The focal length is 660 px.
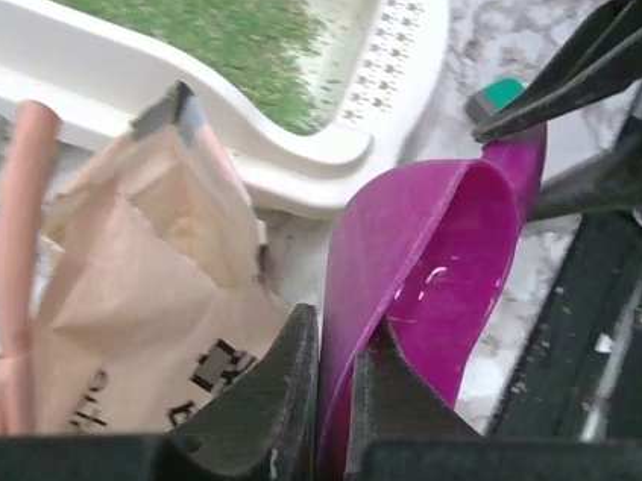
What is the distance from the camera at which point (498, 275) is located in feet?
0.660

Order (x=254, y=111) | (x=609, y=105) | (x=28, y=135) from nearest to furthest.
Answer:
(x=28, y=135), (x=254, y=111), (x=609, y=105)

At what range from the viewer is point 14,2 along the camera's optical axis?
376 mm

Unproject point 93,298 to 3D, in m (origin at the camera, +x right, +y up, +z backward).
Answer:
(-0.068, -0.017, -0.204)

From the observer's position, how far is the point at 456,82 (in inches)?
22.90

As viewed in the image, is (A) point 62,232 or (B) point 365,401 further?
(A) point 62,232

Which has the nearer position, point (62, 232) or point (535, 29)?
point (62, 232)

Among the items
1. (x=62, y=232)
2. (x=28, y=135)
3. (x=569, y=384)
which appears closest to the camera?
(x=28, y=135)

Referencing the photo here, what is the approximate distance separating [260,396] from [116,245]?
0.133 meters

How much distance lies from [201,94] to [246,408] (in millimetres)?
329

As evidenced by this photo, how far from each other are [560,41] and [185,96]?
17.91 inches

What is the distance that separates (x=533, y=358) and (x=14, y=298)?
0.409 metres

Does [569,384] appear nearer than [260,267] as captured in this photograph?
No

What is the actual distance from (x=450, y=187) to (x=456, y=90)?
1.480 ft

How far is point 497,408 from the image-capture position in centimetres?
47.3

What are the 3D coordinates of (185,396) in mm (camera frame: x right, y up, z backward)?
(-48, -56, -241)

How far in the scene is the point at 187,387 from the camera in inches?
9.49

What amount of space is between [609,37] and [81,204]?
201 millimetres

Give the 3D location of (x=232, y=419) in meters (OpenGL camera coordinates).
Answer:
(-0.011, -0.023, -0.085)

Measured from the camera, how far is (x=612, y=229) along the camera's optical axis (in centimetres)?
54.7

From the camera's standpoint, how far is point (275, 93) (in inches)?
21.23

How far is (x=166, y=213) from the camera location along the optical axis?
0.315 meters

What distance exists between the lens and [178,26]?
1.790ft
